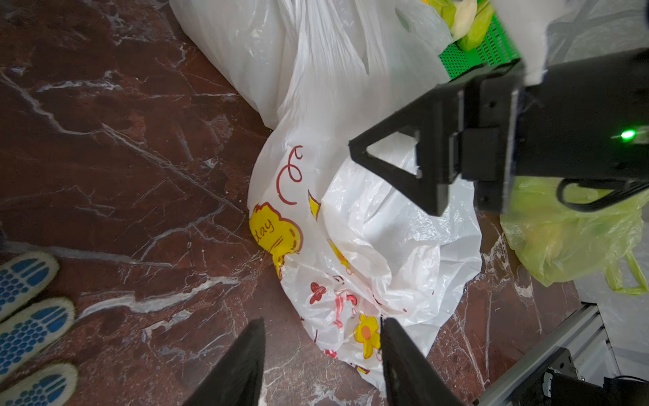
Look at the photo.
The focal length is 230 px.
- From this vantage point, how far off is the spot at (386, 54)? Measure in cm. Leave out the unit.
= 20.0
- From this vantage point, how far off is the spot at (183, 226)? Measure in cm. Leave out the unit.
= 21.4
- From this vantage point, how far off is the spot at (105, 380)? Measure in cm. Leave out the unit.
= 17.1
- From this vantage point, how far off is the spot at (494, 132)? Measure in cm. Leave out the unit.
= 10.8
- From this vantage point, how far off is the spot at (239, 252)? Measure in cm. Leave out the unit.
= 23.0
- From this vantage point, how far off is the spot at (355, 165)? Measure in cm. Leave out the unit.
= 18.3
